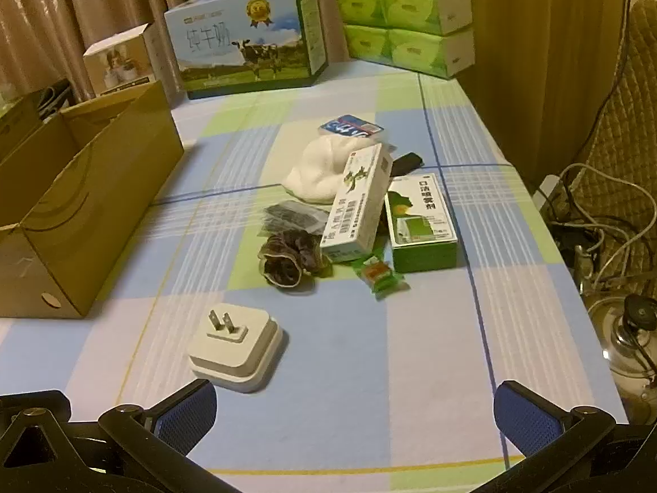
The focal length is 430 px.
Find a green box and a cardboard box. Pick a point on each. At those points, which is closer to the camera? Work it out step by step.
Green box: at (420, 226), depth ≈ 37.1 cm
Cardboard box: at (33, 244), depth ≈ 31.0 cm
Compare the depths: 31.0 < 37.1
Answer: cardboard box
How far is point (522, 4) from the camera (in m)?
0.703
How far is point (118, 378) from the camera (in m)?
0.327
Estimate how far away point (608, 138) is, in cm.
79.6
